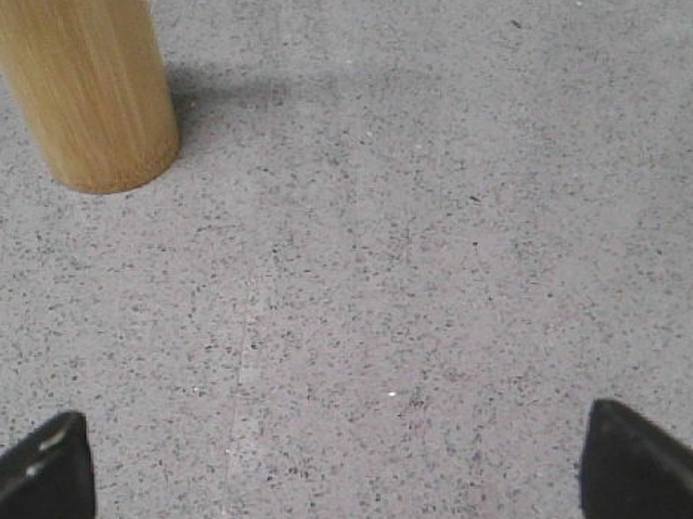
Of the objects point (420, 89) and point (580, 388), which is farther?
point (420, 89)

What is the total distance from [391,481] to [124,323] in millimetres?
153

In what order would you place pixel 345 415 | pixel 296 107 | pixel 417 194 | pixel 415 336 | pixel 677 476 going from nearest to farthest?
pixel 677 476, pixel 345 415, pixel 415 336, pixel 417 194, pixel 296 107

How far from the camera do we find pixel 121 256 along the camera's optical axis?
39.0 centimetres

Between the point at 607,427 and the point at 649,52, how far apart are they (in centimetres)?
45.7

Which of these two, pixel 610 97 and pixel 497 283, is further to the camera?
pixel 610 97

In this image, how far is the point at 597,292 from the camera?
0.373 metres

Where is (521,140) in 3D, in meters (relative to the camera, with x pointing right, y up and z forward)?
(0.106, 0.072, 0.446)

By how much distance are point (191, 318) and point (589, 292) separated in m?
0.201

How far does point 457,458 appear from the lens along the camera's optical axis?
0.317 metres

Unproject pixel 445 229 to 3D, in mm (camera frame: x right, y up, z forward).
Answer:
(54, 16, 401)

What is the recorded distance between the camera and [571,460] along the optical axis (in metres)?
0.317

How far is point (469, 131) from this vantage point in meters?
0.451

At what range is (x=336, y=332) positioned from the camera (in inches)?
14.13

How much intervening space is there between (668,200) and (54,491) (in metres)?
0.389

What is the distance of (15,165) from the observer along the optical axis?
0.435 m

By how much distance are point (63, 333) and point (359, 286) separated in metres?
0.149

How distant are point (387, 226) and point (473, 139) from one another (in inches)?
3.52

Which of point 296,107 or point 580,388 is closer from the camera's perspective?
point 580,388

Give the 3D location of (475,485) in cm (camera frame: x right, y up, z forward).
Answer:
(5.4, -9.5, 31.0)

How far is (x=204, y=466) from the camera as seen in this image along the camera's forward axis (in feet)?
1.037

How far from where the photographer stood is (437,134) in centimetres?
45.1

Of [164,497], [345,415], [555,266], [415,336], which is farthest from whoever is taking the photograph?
[555,266]
